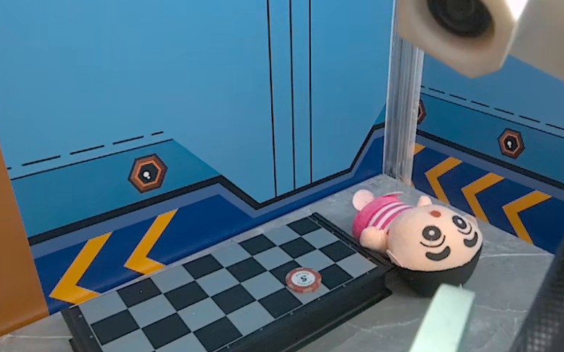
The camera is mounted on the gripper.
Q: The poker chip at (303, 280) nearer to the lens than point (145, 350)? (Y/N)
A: N
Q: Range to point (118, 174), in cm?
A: 62.1 cm
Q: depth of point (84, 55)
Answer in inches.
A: 22.1 in
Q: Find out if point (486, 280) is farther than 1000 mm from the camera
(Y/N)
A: N
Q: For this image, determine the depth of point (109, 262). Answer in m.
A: 0.648 m
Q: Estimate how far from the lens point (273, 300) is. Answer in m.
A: 0.527 m
